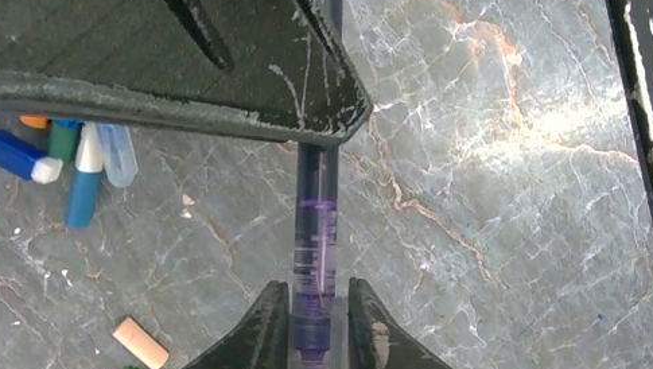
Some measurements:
Tell me the distance from the viewpoint to point [356, 225].
a. 0.603 meters
b. 0.284 meters
c. 0.063 meters
d. 0.134 meters

b

I'd like to know which is nearer the camera: point [637, 105] or point [117, 77].
a. point [637, 105]
b. point [117, 77]

b

Which is nearest the camera out of point [366, 186] and point [115, 77]?
a. point [366, 186]
b. point [115, 77]

b

Tell me how far it is between point [117, 77] and point [366, 186].
a. 1.009 meters
b. 0.340 meters
c. 0.585 meters
d. 0.197 meters

d

Measure how far point [115, 77] and point [233, 236] are from each other.
a. 0.509 meters
b. 0.204 meters
c. 0.323 meters

b

Work out how far point [637, 105] is from point [356, 225].
a. 0.491 meters
b. 0.261 meters
c. 0.139 meters
d. 0.922 meters

c

